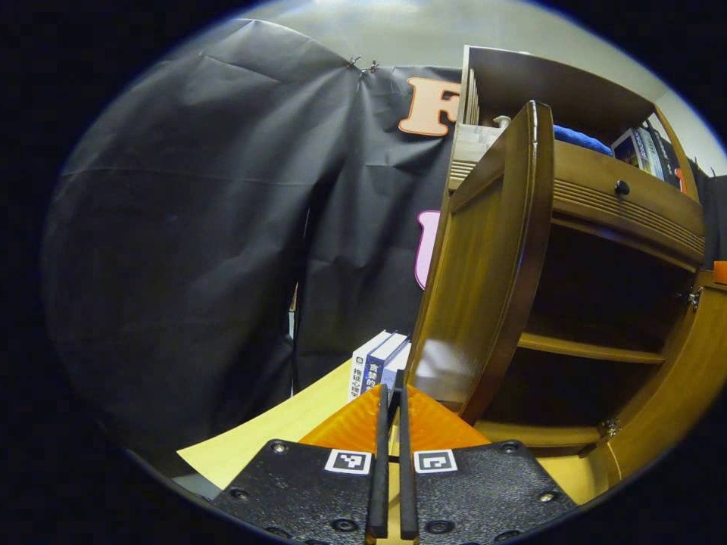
distance camera the light table at pixel column 264, row 434
0.381 m
distance camera point column 263, row 247
0.531 m
distance camera point column 193, row 260
0.408 m
distance camera point column 241, row 147
0.433 m
